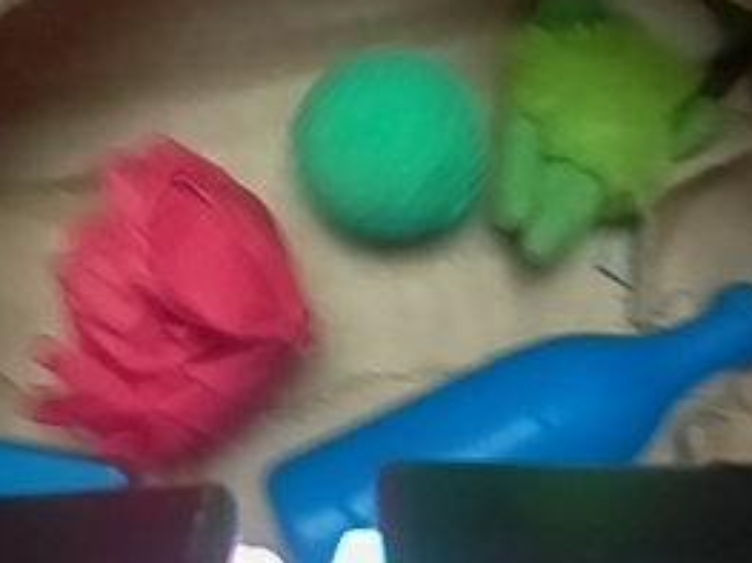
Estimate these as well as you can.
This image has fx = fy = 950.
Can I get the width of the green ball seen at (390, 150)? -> 3.9 cm
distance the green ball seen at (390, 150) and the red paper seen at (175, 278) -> 5.0 cm
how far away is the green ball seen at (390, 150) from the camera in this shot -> 18.7 cm
